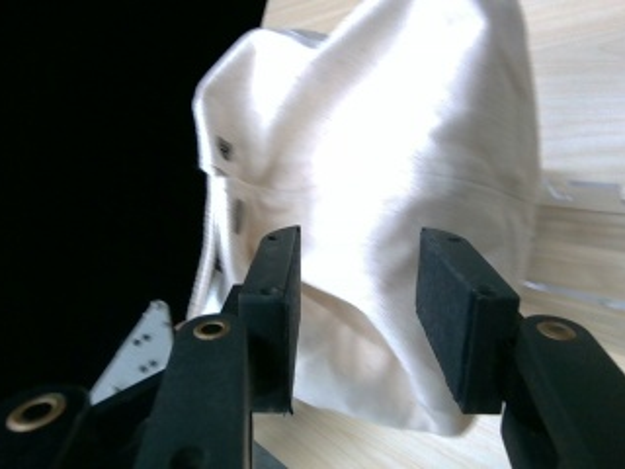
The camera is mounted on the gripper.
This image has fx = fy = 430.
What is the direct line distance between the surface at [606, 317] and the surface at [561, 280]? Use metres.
0.036

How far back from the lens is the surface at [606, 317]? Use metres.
0.278

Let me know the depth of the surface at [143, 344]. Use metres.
0.304

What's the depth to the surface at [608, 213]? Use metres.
0.284

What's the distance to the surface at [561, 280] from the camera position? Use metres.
0.299

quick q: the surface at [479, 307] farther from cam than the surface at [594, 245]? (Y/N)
N.

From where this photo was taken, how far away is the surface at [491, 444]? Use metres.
0.307

